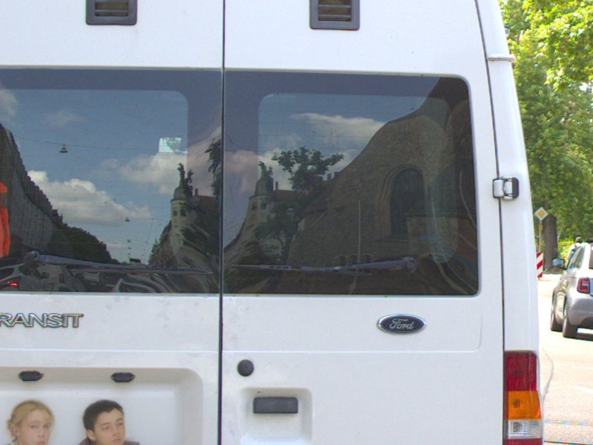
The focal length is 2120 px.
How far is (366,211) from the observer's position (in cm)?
846

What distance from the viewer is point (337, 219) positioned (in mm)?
8478

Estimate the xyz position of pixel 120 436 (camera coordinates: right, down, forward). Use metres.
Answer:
(-0.49, 0.59, 5.91)

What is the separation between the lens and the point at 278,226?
8.52 meters

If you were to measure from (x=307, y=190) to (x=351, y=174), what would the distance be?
0.19 meters

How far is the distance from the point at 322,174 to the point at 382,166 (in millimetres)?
244

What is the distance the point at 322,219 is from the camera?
8478 mm

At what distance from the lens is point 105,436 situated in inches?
233

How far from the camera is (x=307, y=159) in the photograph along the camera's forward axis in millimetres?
8494

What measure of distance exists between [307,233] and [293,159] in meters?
0.30

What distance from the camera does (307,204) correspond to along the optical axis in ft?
27.8

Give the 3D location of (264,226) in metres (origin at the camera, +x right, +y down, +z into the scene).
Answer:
(-0.13, 0.02, 8.53)

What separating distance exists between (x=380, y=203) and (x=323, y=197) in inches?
9.1

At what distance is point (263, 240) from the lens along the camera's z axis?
849 cm

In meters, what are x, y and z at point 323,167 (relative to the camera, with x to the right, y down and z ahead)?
(0.11, -0.22, 8.45)

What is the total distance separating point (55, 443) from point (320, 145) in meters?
2.82

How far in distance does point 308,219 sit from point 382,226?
0.32 metres

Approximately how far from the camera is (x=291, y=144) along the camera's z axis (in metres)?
8.39
